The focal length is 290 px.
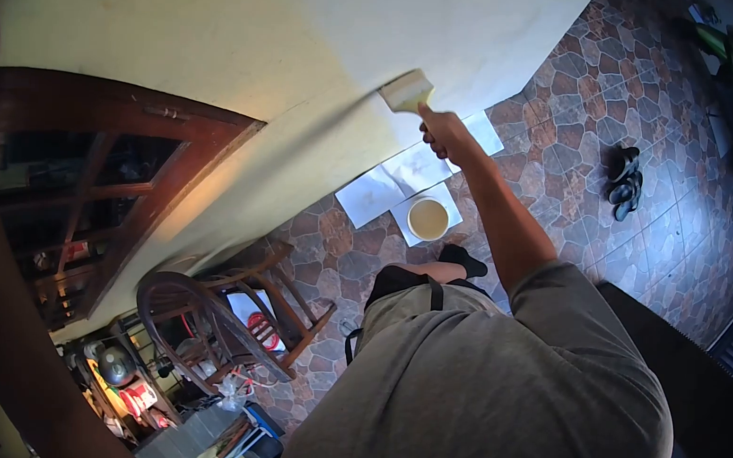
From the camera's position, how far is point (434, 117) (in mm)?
449

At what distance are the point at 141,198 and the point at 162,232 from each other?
0.619 ft

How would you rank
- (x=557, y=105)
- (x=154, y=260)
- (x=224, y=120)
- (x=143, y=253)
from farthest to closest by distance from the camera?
1. (x=557, y=105)
2. (x=154, y=260)
3. (x=143, y=253)
4. (x=224, y=120)

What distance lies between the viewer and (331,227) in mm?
1516

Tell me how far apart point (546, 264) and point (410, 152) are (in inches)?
44.13

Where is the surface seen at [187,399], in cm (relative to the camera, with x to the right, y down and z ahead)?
(-102.3, 95.9, 120.3)

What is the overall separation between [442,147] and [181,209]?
1.866ft

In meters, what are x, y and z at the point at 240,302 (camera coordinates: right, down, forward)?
(-0.571, 0.331, 1.200)

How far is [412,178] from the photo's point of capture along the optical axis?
138.3 centimetres

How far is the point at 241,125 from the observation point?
45.8cm

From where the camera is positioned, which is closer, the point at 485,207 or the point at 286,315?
the point at 485,207

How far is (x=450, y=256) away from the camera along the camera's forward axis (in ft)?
4.57

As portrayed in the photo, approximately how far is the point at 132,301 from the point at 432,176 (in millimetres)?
1503

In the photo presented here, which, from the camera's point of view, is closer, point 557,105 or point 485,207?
point 485,207

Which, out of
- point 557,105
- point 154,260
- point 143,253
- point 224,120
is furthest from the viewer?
point 557,105

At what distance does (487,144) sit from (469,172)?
99.7 cm

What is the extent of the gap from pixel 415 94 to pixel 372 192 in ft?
2.99

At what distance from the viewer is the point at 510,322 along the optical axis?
1.011ft

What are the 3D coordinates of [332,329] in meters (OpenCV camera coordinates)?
(-0.197, 0.587, 1.619)

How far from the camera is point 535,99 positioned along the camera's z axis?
1183 millimetres

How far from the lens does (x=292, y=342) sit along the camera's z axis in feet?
3.66

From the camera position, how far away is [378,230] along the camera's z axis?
146.0cm
